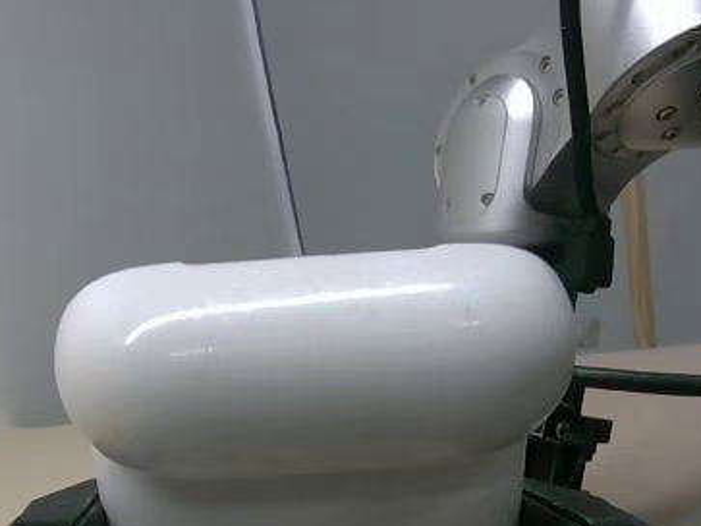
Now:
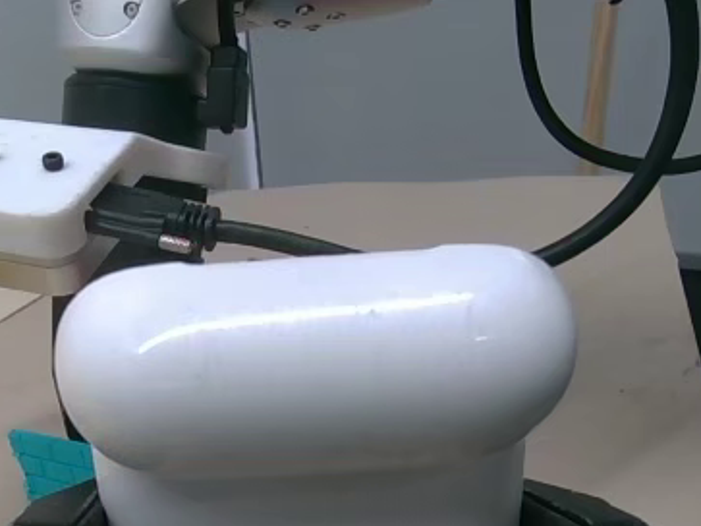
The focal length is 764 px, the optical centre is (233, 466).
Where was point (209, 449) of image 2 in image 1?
moved
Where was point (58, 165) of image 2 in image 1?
hidden
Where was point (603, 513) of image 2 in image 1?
on the gripper
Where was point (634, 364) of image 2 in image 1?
out of view
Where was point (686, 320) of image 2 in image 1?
out of view
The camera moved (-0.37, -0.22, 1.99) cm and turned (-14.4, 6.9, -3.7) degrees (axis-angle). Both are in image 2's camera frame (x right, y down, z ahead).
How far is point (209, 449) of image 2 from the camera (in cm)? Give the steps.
Same point in image 1: it moved, so can't triangulate
Estimated depth ≈ 7.2 cm
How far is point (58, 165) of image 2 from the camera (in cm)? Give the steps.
Same point in image 1: hidden, so can't triangulate
Estimated depth ≈ 18.4 cm
